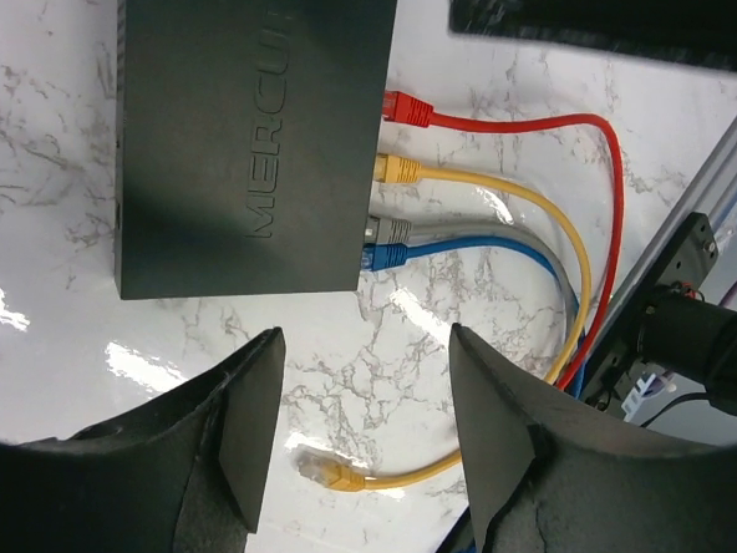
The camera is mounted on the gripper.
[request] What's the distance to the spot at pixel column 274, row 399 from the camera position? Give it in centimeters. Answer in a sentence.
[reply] Looking through the camera, the spot at pixel column 274, row 399 is about 13.0 cm away.
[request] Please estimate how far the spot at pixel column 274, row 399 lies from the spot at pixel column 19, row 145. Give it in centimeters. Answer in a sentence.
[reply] The Euclidean distance from the spot at pixel column 274, row 399 to the spot at pixel column 19, row 145 measures 12.8 cm.
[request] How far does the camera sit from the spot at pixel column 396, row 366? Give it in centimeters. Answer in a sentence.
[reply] The spot at pixel column 396, row 366 is at a depth of 28.9 cm.
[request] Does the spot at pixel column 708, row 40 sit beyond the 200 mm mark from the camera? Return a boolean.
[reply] false
